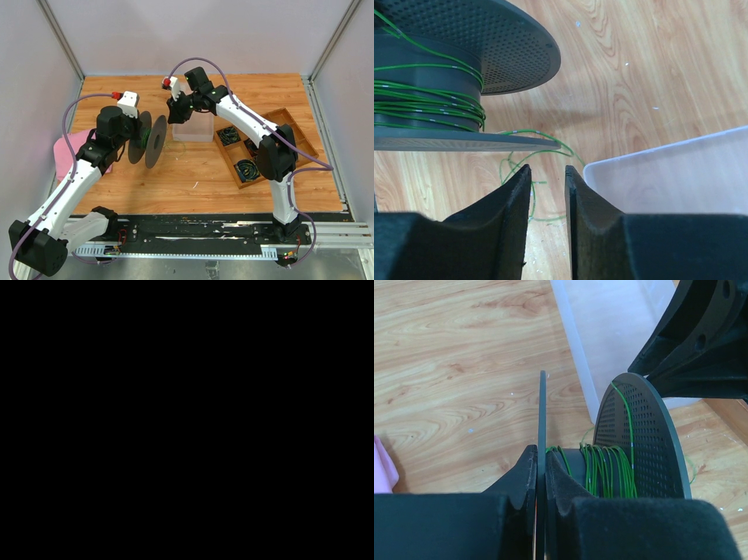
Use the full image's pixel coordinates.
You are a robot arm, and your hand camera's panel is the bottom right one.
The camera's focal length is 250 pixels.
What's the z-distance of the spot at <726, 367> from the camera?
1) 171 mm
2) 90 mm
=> 1
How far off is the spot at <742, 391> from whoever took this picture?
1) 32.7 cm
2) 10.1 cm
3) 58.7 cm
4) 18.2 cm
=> 4
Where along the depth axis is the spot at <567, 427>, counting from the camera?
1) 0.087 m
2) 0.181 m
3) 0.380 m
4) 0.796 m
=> 3
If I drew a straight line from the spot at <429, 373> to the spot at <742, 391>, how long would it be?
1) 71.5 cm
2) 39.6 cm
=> 2
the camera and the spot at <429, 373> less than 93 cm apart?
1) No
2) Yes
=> 2
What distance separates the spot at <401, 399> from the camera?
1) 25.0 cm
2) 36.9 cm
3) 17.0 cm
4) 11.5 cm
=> 2
